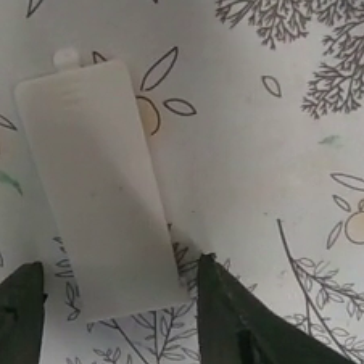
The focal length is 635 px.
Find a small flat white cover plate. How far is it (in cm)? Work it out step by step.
Position in the image: (97, 192)
Edges: (40, 199), (152, 169)
Apparent size = √((152 − 40)² + (199 − 169)²) = 116 px
Actual size ≈ 2.6 cm
Distance from the camera = focal length × actual size ÷ apparent size = 635 × 2.6 ÷ 116 = 14.2 cm
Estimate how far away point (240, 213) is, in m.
0.14
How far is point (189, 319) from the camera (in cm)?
15.7
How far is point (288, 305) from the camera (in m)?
0.15
